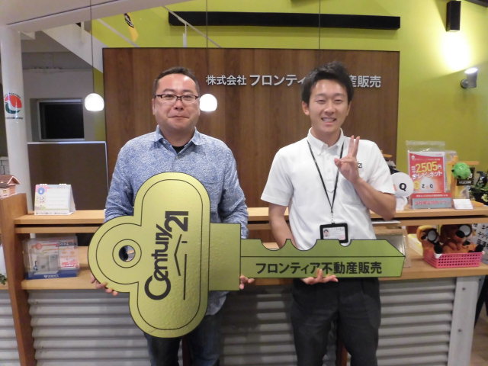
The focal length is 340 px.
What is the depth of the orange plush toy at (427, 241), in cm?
187.0
